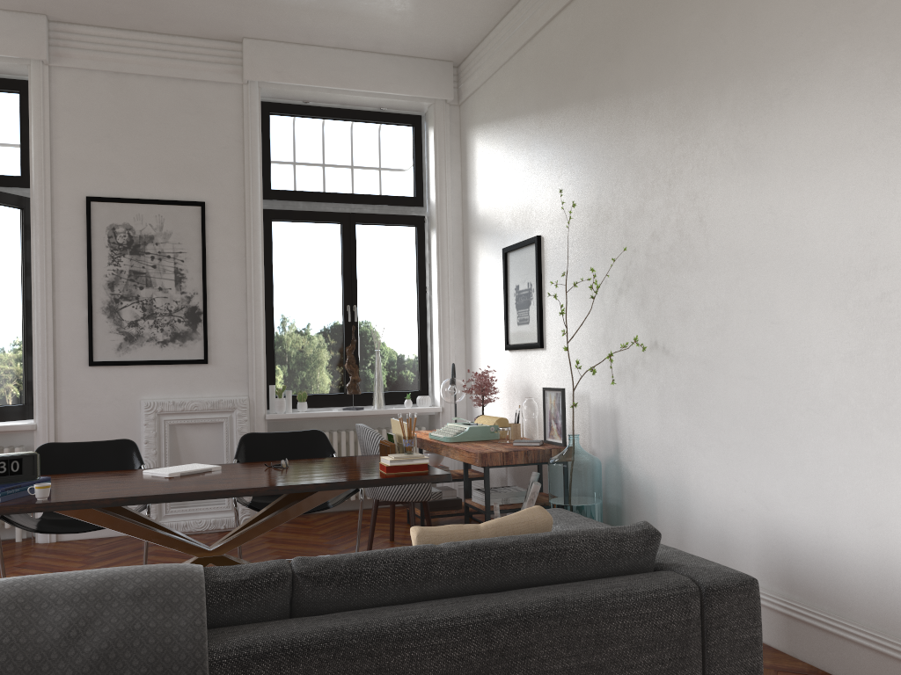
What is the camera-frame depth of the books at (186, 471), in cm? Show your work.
Opposite edges: (143, 475), (219, 466)
True span across the view ≈ 40.1 cm
Span in the image = √((219 - 143)² + (475 - 466)²) = 77 px
Focal length ≈ 780 px
Distance = focal length × true span / span in the image = 780 × 40.1 / 77 = 406.2 cm
